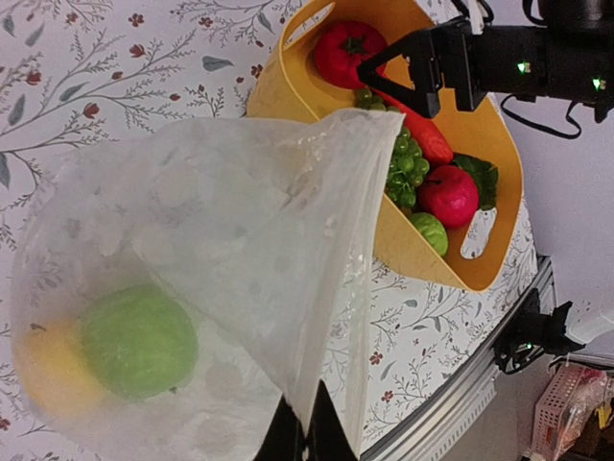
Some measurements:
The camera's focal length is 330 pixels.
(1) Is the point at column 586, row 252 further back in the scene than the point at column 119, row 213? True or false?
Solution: True.
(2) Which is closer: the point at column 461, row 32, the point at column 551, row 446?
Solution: point at column 461, row 32
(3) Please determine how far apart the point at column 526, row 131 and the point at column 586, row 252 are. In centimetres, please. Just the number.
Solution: 30.9
